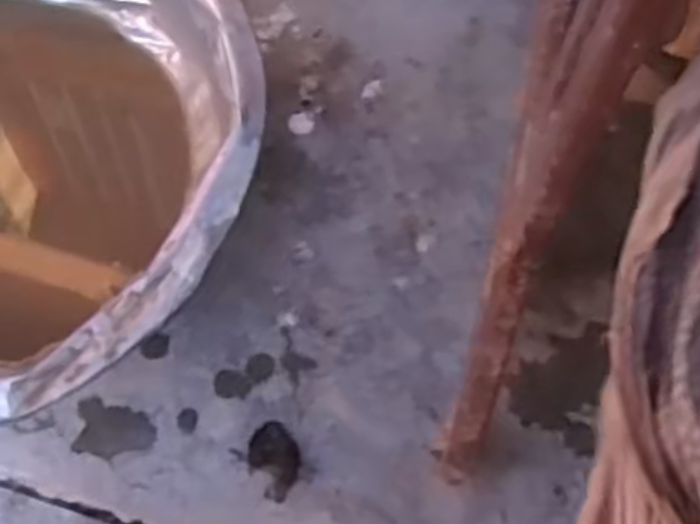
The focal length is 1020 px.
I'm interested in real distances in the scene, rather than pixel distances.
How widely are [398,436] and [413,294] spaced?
0.292 ft

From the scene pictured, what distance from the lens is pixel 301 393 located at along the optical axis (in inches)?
24.62

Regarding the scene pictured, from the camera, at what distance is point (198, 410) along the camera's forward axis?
2.036 ft

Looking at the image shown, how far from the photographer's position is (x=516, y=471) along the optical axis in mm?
612

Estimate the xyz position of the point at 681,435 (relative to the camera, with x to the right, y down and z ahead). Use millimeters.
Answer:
(97, 50, 322)

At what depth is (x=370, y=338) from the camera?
0.638m

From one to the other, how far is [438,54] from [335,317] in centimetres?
21.1

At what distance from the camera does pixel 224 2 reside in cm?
60.6

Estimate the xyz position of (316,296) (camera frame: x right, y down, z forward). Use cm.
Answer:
(-2.2, 2.1, 65.1)

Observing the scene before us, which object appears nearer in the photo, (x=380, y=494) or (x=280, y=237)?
(x=380, y=494)

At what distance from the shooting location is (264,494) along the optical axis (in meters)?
0.604

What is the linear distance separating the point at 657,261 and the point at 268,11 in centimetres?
45.4

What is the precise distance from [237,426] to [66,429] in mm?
104

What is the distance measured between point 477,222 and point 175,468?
24.3 centimetres

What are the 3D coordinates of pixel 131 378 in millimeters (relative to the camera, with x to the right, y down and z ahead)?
(-134, 71, 625)

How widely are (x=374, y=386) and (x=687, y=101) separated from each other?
0.313m

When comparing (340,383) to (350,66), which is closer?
(340,383)

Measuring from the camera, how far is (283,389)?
0.626 meters

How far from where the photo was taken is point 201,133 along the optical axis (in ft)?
2.163

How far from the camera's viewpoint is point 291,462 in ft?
1.998

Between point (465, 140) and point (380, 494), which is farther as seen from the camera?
point (465, 140)
